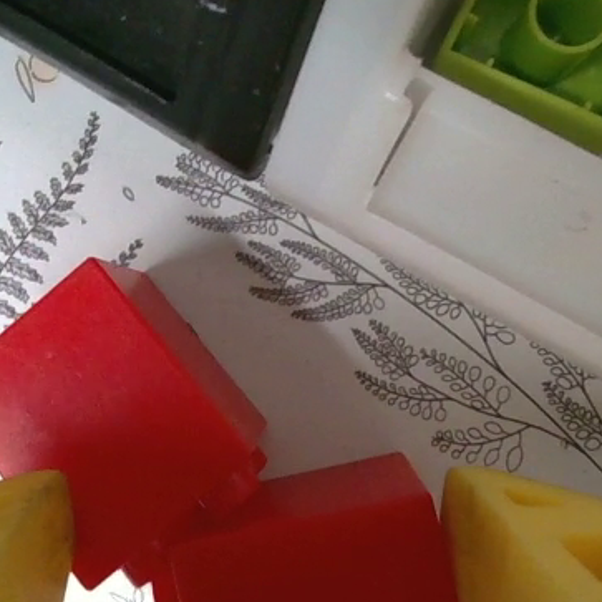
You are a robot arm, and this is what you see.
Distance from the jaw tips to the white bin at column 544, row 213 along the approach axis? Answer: 0.3 inches forward.
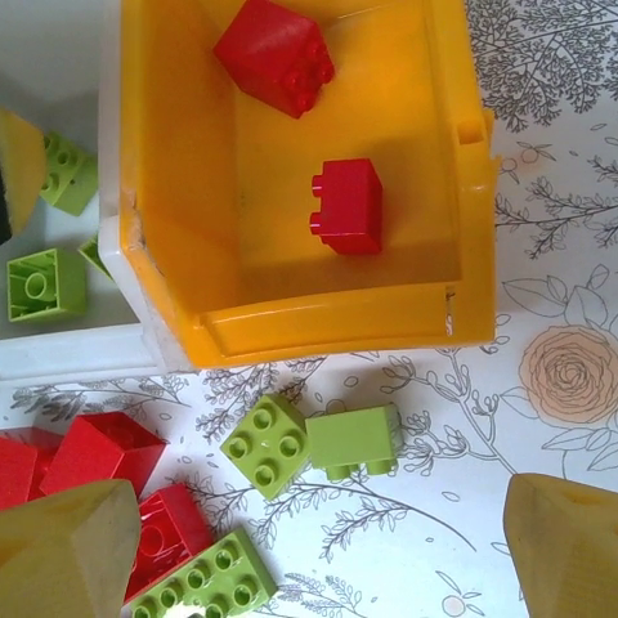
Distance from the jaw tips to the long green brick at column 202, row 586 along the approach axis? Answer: 2.9 inches forward.
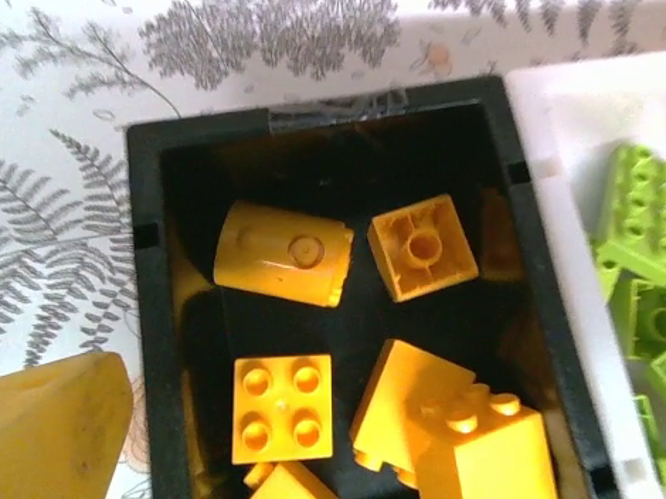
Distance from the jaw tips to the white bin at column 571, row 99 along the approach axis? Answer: 4.5 inches forward.
